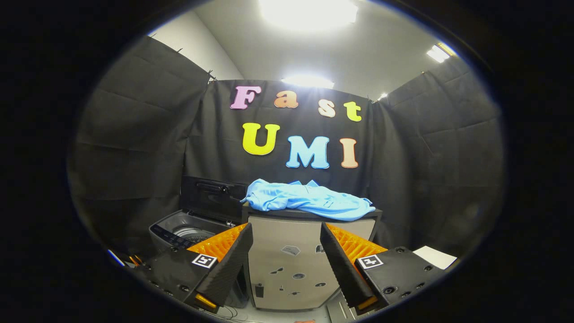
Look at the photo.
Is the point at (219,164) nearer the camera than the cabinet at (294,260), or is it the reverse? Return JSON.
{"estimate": "cabinet at (294,260)"}
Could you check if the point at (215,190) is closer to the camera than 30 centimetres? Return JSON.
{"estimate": false}
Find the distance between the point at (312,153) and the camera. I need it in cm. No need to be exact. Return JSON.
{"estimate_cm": 121}
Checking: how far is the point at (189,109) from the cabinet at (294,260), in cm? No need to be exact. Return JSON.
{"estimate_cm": 139}
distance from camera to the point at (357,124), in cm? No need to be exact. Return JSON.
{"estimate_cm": 127}
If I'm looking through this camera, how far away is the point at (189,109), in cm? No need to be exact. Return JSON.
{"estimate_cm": 95}
